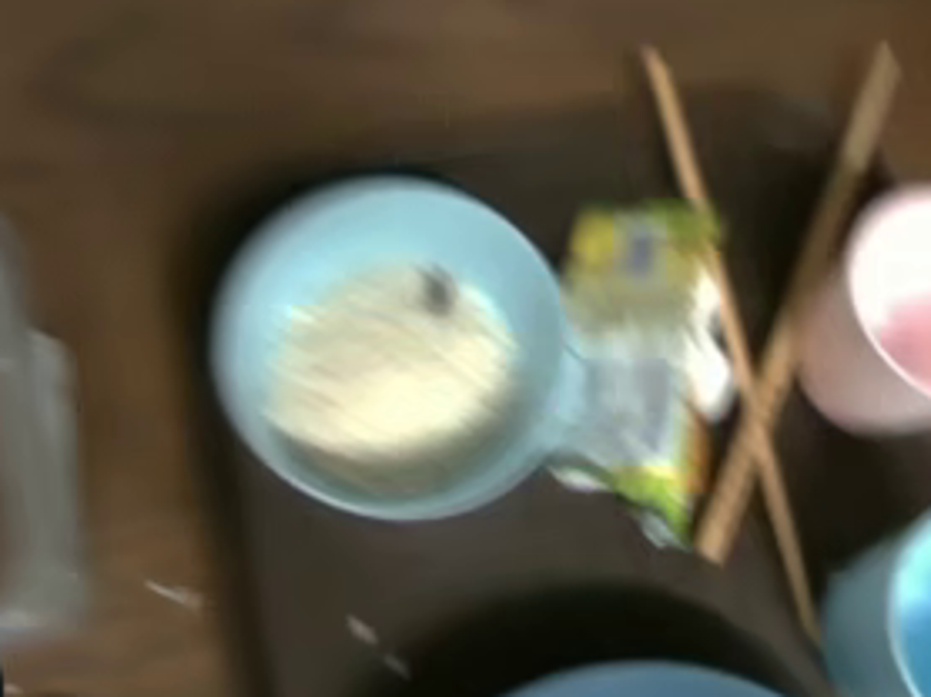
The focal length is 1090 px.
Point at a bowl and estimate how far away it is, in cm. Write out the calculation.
Location: (366, 226)
Edges: (212, 348), (567, 348)
Apparent size = 567 - 212 = 355 px
Actual size ~ 12.4 cm
Distance = focal length * actual size / apparent size = 1090 * 12.4 / 355 = 38.1 cm
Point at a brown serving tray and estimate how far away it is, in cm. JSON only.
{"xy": [406, 618], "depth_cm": 39.0}
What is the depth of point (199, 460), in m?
0.402
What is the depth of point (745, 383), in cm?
42.9
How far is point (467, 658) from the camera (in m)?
0.387
